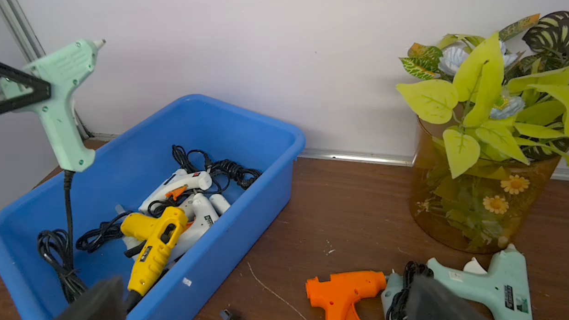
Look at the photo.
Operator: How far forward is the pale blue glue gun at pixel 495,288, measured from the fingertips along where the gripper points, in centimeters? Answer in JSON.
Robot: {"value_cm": 19}
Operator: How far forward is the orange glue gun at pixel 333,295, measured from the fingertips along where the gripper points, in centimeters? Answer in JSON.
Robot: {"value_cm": 20}
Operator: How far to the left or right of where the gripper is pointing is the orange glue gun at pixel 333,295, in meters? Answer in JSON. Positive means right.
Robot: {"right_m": 0.09}
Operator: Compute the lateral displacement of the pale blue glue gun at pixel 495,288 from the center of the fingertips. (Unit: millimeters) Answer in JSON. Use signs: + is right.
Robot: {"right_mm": 279}
